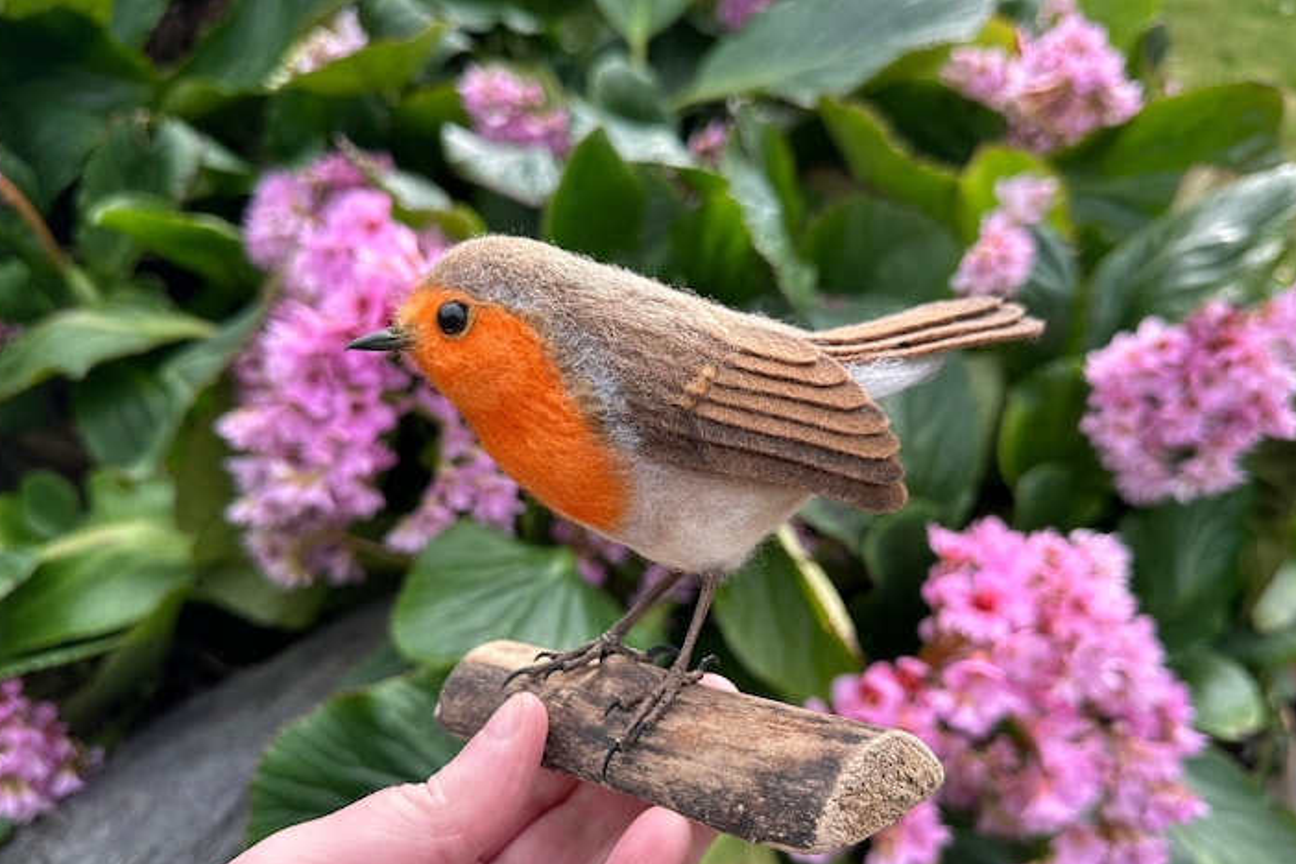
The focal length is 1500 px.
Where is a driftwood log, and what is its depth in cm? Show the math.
Location: (708, 752)
Endpoints: (445, 685), (929, 796)
Apparent size = √((929 - 445)² + (796 - 685)²) = 497 px
Actual size ≈ 10.5 cm
Distance = focal length · actual size / apparent size = 1500 · 10.5 / 497 = 31.7 cm
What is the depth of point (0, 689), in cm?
46.6
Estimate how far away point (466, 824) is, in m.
0.343
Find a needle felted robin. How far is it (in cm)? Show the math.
Location: (667, 408)
Endpoints: (351, 348), (894, 447)
Apparent size = √((894 - 351)² + (447 - 348)²) = 552 px
Actual size ≈ 11.2 cm
Distance = focal length · actual size / apparent size = 1500 · 11.2 / 552 = 30.4 cm
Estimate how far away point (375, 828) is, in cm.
34.0
